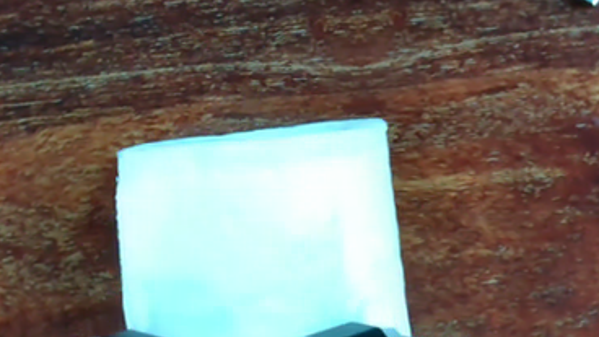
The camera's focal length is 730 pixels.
Can you tell how far the surface at <345, 61> is from the camera?
=> roughly 0.364 metres
Any idea how far the surface at <577, 75> is from the surface at <345, 61>?
=> roughly 0.114 metres
From where this photo was taken, how far away is the surface at <560, 23>?
=> roughly 0.370 metres
Estimate how far from the lens the surface at <109, 267> is.
=> roughly 0.366 metres
Can you tell how far the surface at <310, 23> is from the camera?
=> roughly 0.361 metres
